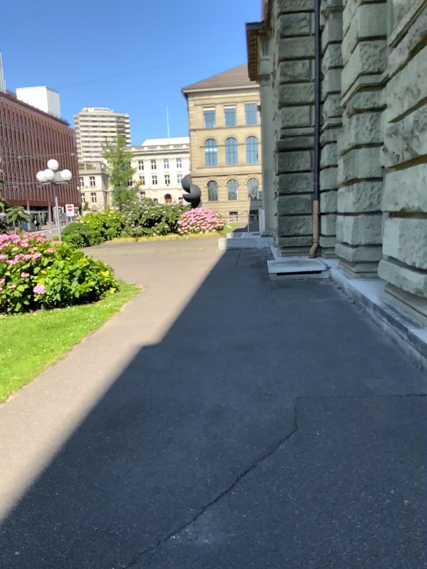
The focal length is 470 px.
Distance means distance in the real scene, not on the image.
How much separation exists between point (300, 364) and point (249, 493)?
1.97 meters

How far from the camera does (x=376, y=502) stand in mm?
2334

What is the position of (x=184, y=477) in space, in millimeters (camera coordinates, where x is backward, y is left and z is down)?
(-2641, 158, 1124)

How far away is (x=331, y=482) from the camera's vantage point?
2.52m

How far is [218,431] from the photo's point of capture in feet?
10.3

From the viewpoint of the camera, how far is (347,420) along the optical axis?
3201 millimetres

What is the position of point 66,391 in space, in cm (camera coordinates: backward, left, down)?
(-402, 125, 97)

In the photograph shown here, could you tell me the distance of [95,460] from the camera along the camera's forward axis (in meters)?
2.87

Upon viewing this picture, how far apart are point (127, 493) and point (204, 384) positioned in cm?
152

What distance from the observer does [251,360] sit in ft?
14.8

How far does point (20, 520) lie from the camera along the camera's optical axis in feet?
7.70

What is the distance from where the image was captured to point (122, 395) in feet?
12.6

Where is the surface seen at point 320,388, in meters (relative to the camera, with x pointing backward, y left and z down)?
(-3.75, -0.86, 0.88)

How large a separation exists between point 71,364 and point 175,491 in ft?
8.43

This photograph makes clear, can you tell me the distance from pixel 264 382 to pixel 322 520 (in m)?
1.74

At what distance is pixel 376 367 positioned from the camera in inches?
163

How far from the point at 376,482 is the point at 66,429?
6.78 ft
